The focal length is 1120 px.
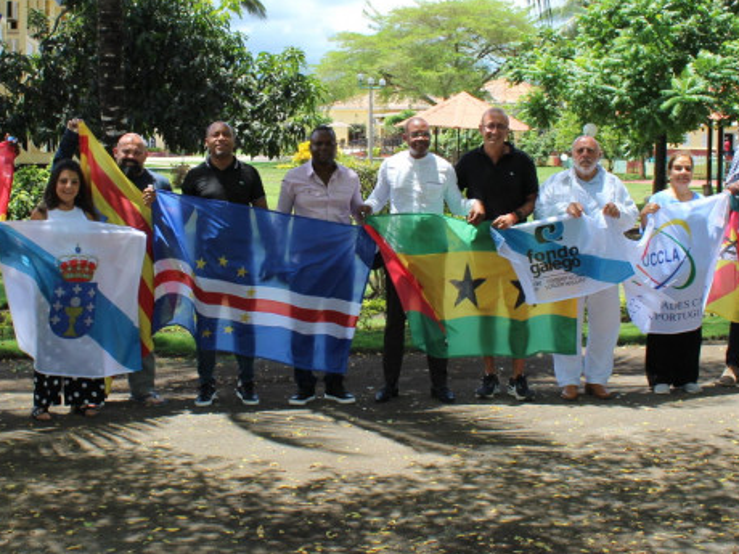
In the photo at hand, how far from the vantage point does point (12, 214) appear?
1565 centimetres

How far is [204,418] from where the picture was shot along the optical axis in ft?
25.4

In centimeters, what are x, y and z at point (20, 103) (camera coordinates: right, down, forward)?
(-537, -266, 1677)

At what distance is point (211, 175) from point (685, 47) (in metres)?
18.0

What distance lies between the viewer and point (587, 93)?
24290 millimetres

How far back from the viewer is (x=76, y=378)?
779 centimetres

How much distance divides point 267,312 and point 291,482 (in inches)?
87.3

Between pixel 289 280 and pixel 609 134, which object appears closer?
pixel 289 280

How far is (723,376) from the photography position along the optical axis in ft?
30.3

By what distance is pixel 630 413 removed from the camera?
26.4 ft

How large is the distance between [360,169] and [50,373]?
9902 millimetres

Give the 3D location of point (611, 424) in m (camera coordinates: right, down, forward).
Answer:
(1.63, 0.99, 7.69)

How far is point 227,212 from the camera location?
8.26 metres

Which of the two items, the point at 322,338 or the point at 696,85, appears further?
the point at 696,85

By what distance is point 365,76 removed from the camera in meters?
74.6

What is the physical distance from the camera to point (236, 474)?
641 centimetres

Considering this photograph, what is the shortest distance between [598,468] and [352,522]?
175 centimetres

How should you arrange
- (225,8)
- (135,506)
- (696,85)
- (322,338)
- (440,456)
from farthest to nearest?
(696,85) > (225,8) > (322,338) > (440,456) > (135,506)

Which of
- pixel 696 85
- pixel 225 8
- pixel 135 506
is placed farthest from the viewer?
pixel 696 85

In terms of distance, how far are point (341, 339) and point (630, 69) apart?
17.0 metres

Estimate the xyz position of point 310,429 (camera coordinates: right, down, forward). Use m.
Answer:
(-0.40, 1.01, 7.50)

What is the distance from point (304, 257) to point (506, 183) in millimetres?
1680

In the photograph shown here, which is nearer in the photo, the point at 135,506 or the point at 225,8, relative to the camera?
the point at 135,506
